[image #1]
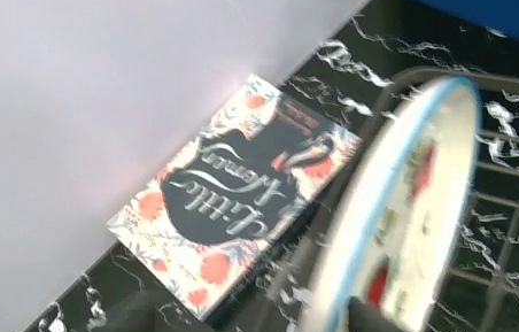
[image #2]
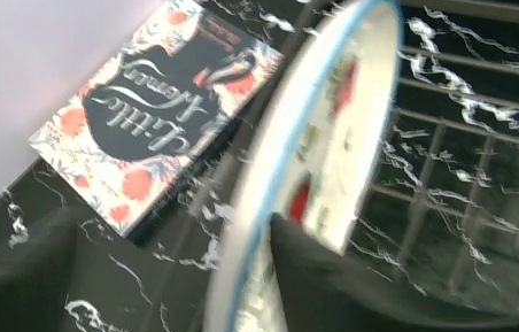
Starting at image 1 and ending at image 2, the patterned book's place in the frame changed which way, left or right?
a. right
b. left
b. left
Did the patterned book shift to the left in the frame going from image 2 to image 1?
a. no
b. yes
a. no
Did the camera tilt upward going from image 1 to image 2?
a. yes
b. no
b. no
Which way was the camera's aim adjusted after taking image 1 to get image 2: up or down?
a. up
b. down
b. down
